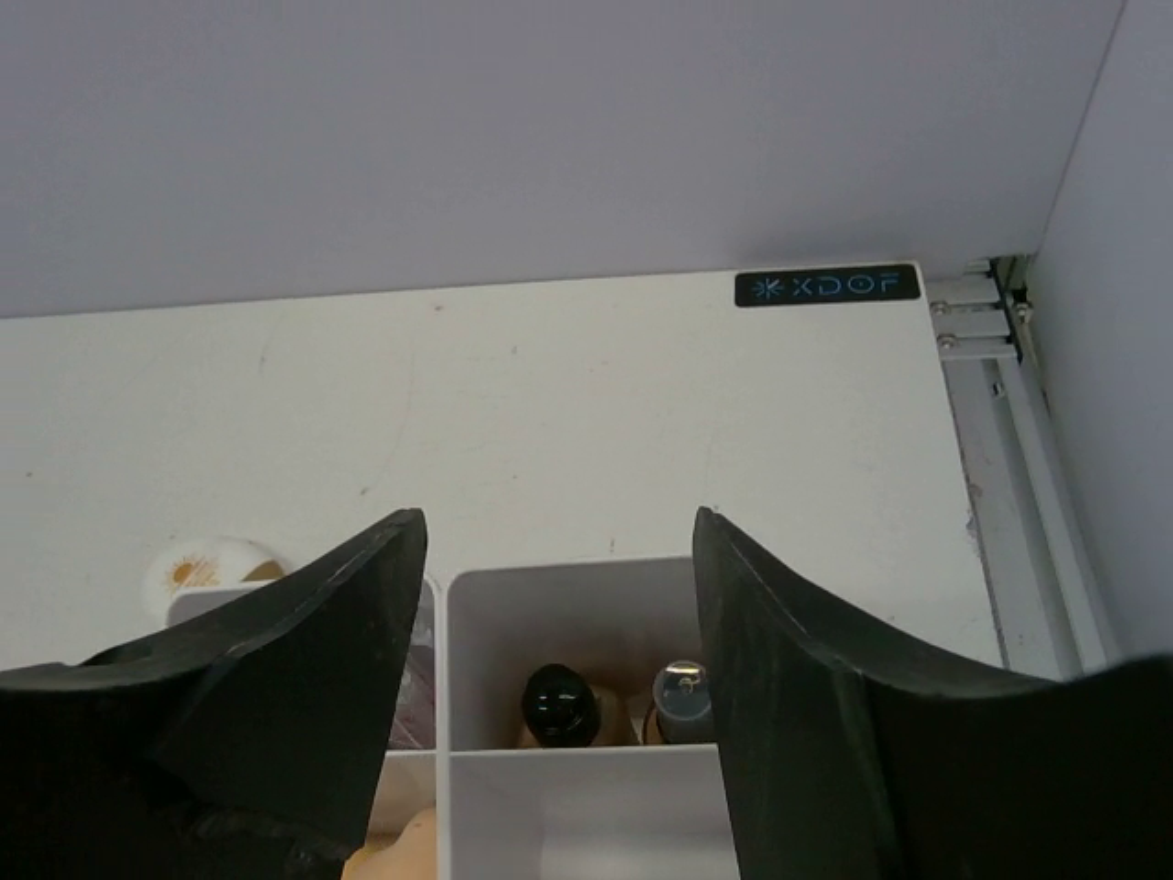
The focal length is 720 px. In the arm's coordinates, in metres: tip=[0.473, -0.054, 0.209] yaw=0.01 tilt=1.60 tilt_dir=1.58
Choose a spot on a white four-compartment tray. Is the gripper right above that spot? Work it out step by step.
White four-compartment tray: pixel (569, 596)
Spot straight below the gripper: (634, 723)
Gap right in the image ≈ -0.013 m
Gap up in the image ≈ 0.023 m
Image right, in the arm's axes = (cos(yaw), sin(yaw)) = (cos(0.01), sin(0.01)) = (1.000, 0.010)
Image up, in the arm's axes = (-sin(yaw), cos(yaw)) = (-0.010, 1.000)
Move = gap right × image right + gap up × image up = -0.013 × (1.000, 0.010) + 0.023 × (-0.010, 1.000) = (-0.013, 0.023) m
Goal = tip + move = (0.473, -0.054) + (-0.013, 0.023) = (0.460, -0.031) m
Length of the move = √((-0.013)² + 0.023²) = 0.026 m
Lined up (within 0.02 m)? 0.026 ≥ 0.02, so no
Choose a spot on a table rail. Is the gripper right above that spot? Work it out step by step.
Table rail: pixel (981, 440)
Spot straight below the gripper: (634, 723)
Gap right in the image ≈ 0.179 m
Gap up in the image ≈ 0.168 m
Image right, in the arm's axes = (cos(yaw), sin(yaw)) = (cos(0.01), sin(0.01)) = (1.000, 0.010)
Image up, in the arm's axes = (-sin(yaw), cos(yaw)) = (-0.010, 1.000)
Move = gap right × image right + gap up × image up = 0.179 × (1.000, 0.010) + 0.168 × (-0.010, 1.000) = (0.177, 0.170) m
Goal = tip + move = (0.473, -0.054) + (0.177, 0.170) = (0.650, 0.116) m
Length of the move = √(0.177² + 0.170²) = 0.245 m
Lined up (within 0.02 m)? 0.245 ≥ 0.02, so no
